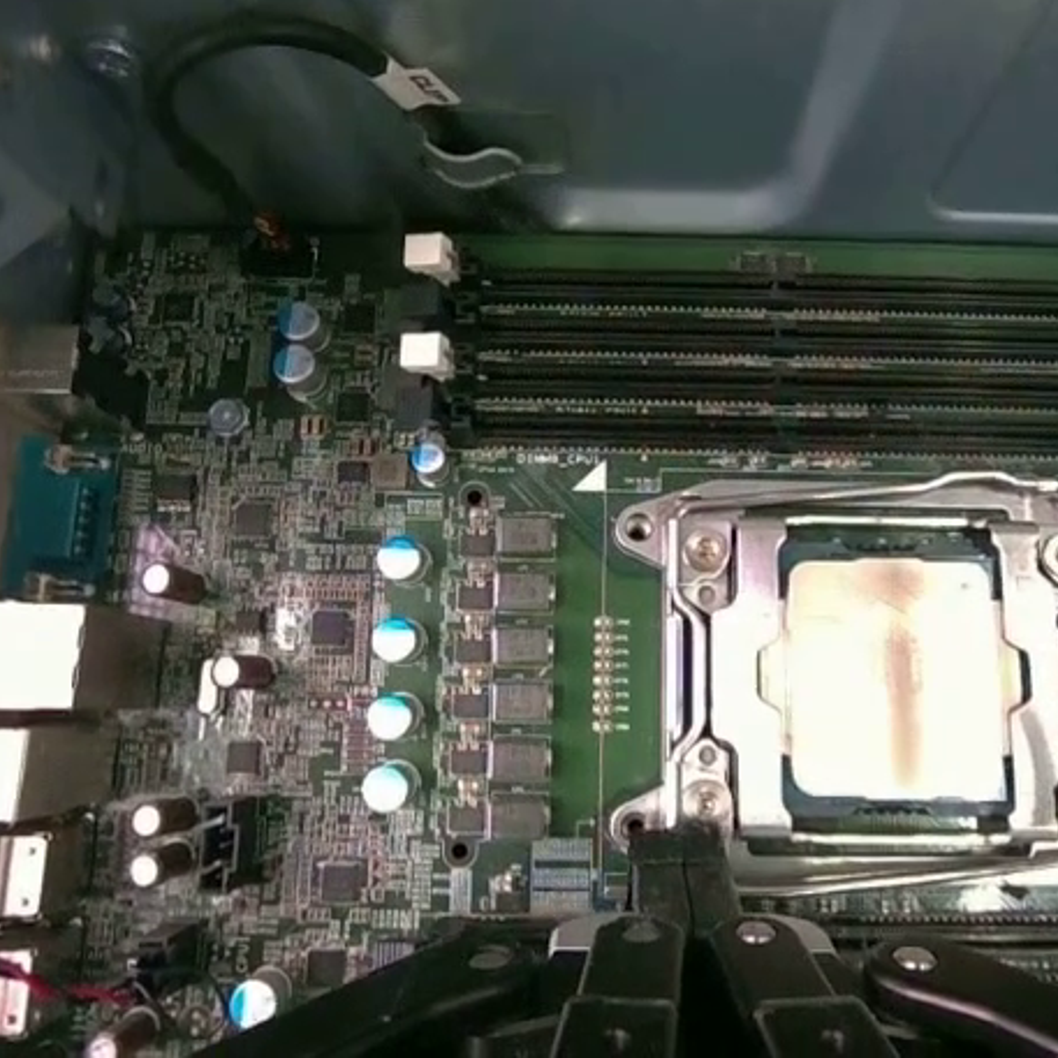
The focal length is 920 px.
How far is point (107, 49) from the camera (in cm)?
13.6
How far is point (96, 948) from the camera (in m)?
0.161
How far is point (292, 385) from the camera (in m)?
0.176
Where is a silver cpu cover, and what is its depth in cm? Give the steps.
Pixel: (887, 688)
Edges: (874, 488), (888, 886)
Span in pixels = √((888 − 874)² + (886 − 488)²) = 398 px
Real span ≈ 7.4 cm
Depth = focal length × real span / span in pixels = 920 × 7.4 / 398 = 17.1 cm
